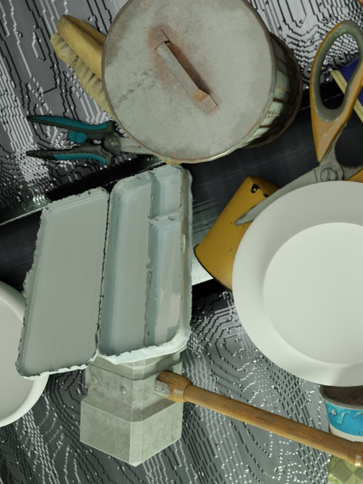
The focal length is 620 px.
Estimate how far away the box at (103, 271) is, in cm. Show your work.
Endpoints: (119, 180), (119, 364)
Real size: about 18.3 cm
Size in the image = 364 - 180 = 184 px
Distance from the camera = focal length * real size / size in the image = 620 * 18.3 / 184 = 61.7 cm
